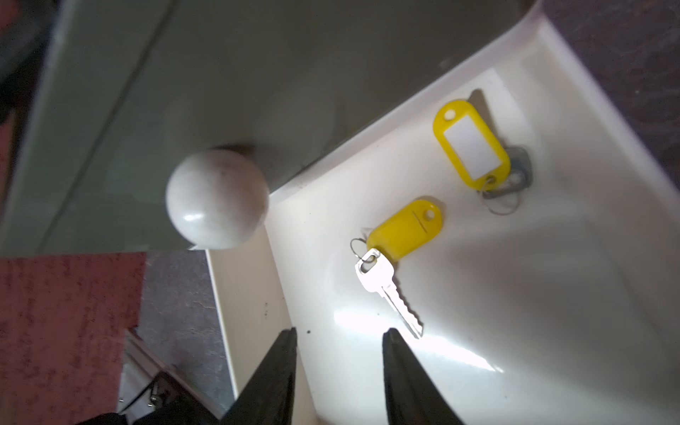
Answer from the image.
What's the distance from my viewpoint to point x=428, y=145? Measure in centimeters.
Approximately 13.6cm.
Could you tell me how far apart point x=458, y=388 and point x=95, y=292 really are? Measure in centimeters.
The distance is about 73.0cm.
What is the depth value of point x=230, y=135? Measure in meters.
0.067m.
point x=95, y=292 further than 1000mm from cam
No.
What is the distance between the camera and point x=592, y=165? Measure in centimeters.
Close to 8.0cm.
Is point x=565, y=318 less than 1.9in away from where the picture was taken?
No.
